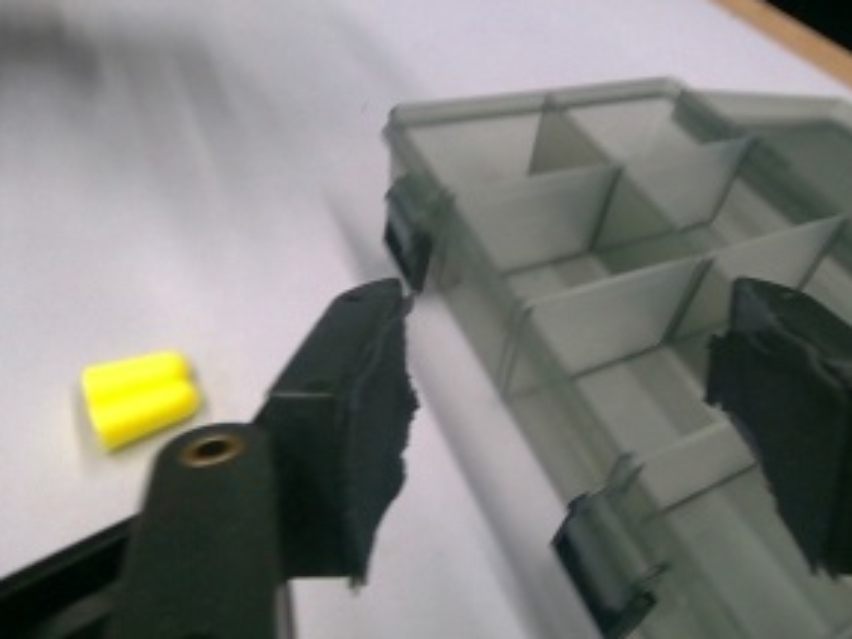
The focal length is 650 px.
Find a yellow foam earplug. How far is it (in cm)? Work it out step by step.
Pixel: (140, 391)
Opposite edges: (126, 359), (153, 431)
Size in pixels = sqrt((153 - 126)^2 + (431 - 359)^2) = 77 px
Actual size ≈ 2.1 cm
Distance = focal length * actual size / size in pixels = 650 * 2.1 / 77 = 17.7 cm
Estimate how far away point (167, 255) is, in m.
0.21
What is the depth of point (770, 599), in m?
0.16
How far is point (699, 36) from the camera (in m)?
0.42
